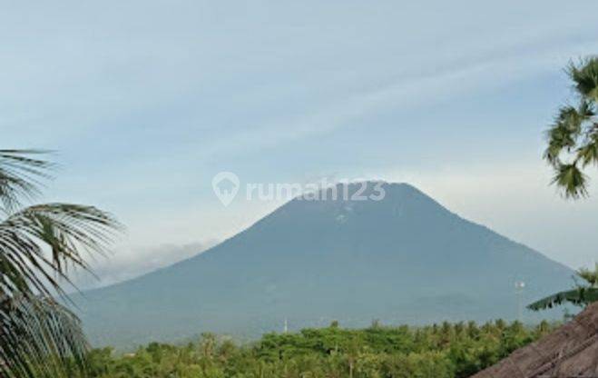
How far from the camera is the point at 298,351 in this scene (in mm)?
19953

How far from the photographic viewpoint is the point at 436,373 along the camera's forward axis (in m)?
14.0

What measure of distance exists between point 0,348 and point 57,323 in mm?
280

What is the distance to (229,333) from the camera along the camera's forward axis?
18.4 metres

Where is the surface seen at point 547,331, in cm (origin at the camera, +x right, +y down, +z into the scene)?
(449, 256, 1738)

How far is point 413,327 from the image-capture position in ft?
75.2

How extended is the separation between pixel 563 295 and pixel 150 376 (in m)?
6.71

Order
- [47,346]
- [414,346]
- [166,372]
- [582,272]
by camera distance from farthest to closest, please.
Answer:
[414,346] > [582,272] > [166,372] > [47,346]

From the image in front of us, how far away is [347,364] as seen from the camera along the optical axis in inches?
581

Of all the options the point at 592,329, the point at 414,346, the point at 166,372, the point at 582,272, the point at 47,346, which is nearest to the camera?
the point at 47,346

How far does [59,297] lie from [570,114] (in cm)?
1170

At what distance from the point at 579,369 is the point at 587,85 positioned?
10033 millimetres

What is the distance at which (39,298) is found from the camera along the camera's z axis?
445 centimetres

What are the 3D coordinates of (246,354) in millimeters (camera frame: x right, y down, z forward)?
(-955, 3004, 17453)

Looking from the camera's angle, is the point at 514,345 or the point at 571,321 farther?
the point at 514,345

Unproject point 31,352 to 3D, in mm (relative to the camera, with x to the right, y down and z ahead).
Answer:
(-1228, 747, 4414)

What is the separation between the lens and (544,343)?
6.54 m

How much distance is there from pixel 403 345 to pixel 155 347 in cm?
608

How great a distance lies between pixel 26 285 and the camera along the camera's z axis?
14.5 feet

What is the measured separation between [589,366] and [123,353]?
10892mm

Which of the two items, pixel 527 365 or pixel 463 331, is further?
pixel 463 331

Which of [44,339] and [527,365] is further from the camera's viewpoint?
[527,365]

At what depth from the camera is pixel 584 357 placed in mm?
5340
